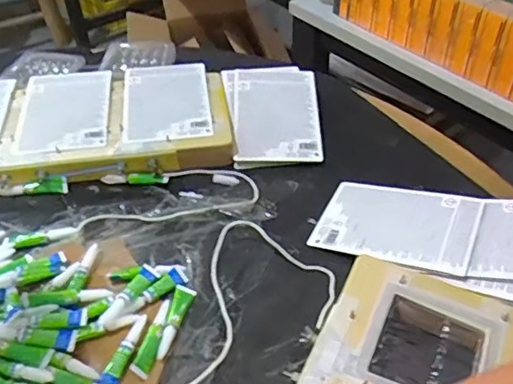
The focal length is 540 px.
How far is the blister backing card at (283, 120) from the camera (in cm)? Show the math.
Edge pixels: (277, 67), (277, 162)
True size: about 13.1 cm
Size in the image = 162 - 67 = 95 px
Depth = focal length * true size / size in the image = 540 * 13.1 / 95 = 74.5 cm
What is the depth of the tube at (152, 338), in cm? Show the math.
Edge pixels: (170, 299), (136, 375)
True size: about 8.0 cm
Size in the image = sqrt((170 - 136)^2 + (375 - 299)^2) = 83 px
Depth = focal length * true size / size in the image = 540 * 8.0 / 83 = 52.0 cm
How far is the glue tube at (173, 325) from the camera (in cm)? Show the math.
Edge pixels: (186, 286), (161, 360)
True size: about 7.7 cm
Size in the image = sqrt((186 - 161)^2 + (360 - 286)^2) = 78 px
Depth = focal length * true size / size in the image = 540 * 7.7 / 78 = 53.3 cm
